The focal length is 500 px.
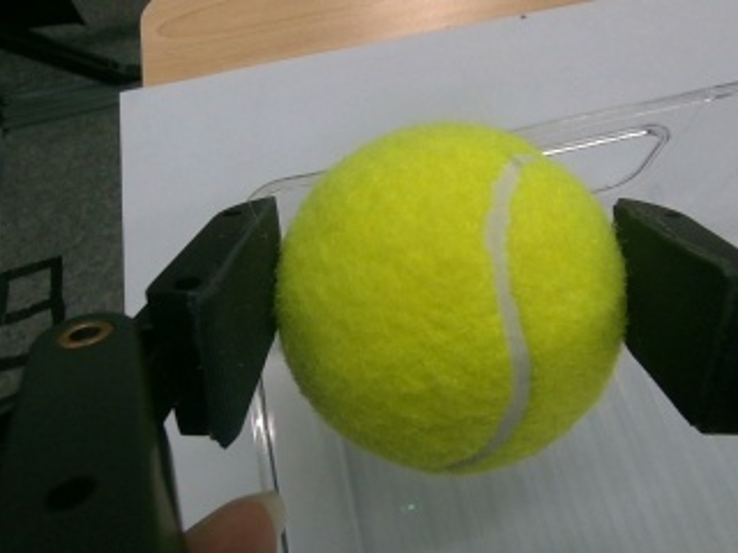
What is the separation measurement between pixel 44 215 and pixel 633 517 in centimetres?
126.1

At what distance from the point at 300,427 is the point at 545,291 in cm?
12.2

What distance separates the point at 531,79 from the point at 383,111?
71 mm

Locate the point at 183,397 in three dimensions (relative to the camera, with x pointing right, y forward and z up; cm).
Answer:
(-2.9, 8.2, -1.9)

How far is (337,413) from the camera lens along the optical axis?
94mm

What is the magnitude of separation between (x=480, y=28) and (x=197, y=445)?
8.93 inches

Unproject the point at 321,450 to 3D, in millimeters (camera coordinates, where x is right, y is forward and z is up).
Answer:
(-16, 175, -60)

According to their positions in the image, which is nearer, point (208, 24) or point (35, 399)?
point (35, 399)

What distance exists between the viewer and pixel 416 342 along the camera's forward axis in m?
0.083

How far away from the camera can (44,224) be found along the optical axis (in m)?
1.117

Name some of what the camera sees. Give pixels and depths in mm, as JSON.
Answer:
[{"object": "yellow tennis ball", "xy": [450, 298], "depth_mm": 81}]

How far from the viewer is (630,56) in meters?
0.228

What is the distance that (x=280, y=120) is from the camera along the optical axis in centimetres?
23.9

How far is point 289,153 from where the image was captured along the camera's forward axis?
9.07 inches

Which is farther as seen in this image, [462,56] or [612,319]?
[462,56]

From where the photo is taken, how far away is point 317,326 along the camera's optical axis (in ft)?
0.303

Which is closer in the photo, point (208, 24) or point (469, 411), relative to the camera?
point (469, 411)

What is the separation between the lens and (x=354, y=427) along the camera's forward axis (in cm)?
9.3
